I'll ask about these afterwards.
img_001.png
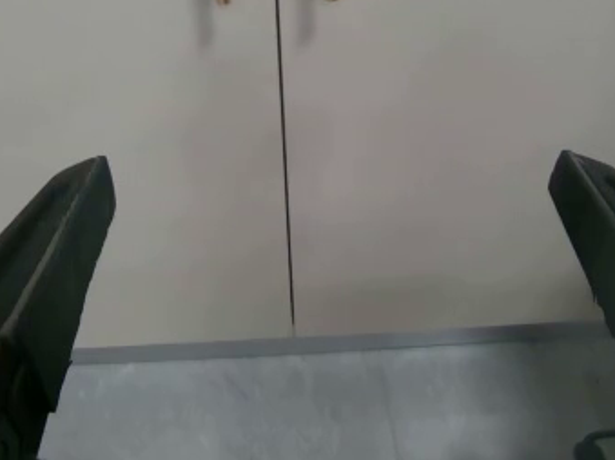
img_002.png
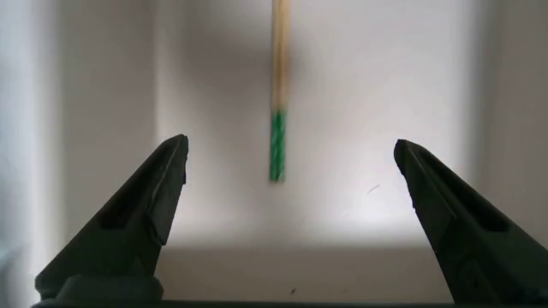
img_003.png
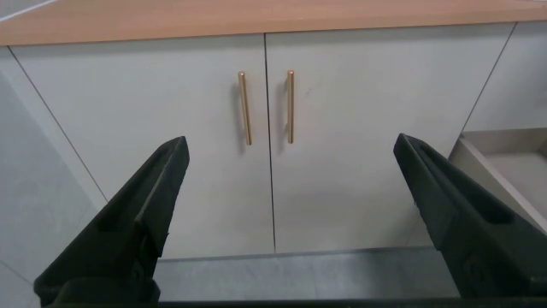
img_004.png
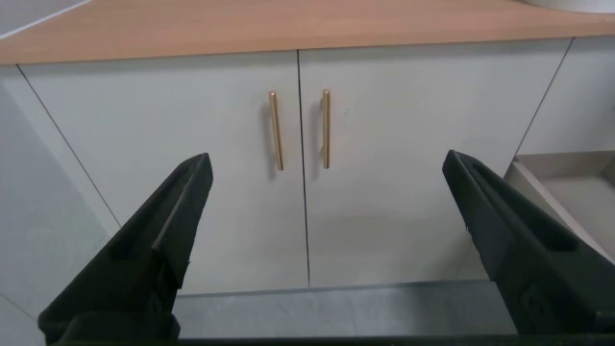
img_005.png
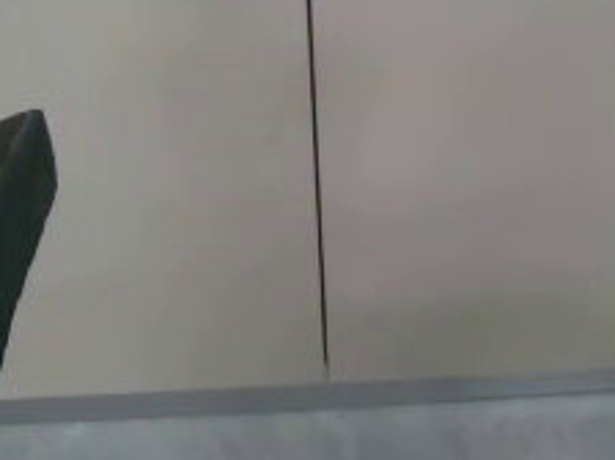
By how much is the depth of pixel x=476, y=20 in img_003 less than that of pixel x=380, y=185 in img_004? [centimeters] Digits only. 21
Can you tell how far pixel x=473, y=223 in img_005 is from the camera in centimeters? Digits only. 64
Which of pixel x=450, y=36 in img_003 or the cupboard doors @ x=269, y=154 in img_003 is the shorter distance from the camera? pixel x=450, y=36 in img_003
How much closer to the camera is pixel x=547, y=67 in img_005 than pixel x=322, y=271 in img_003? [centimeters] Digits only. 39
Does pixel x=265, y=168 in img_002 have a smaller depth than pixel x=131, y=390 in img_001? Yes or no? Yes
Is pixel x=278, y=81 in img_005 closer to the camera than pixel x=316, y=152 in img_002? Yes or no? No
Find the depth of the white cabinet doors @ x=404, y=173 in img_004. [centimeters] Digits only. 61
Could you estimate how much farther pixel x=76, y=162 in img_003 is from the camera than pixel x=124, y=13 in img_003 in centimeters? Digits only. 15
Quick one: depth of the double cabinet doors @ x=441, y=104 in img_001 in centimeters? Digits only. 54
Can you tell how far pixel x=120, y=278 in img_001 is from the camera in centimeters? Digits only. 65
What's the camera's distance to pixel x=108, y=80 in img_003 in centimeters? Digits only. 45
